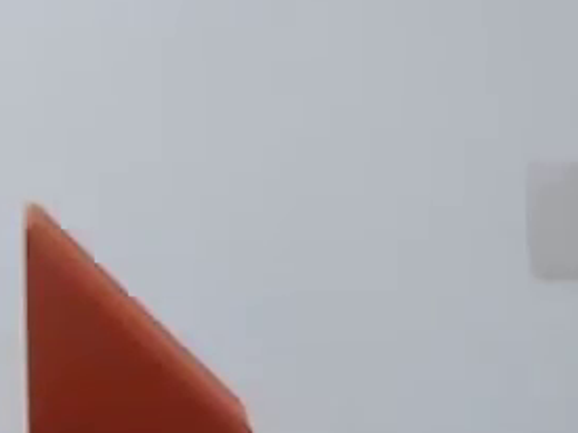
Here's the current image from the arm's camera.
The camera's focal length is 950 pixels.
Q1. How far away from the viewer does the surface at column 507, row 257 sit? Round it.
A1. 19in.

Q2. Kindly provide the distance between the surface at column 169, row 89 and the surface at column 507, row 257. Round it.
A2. 9in.

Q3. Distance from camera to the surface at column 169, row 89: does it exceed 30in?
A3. No.

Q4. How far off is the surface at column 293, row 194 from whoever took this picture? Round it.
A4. 21in.

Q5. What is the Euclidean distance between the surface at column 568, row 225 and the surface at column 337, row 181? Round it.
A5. 5in.

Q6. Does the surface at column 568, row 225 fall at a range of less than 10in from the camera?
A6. No.

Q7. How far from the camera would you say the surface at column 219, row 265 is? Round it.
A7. 21in.

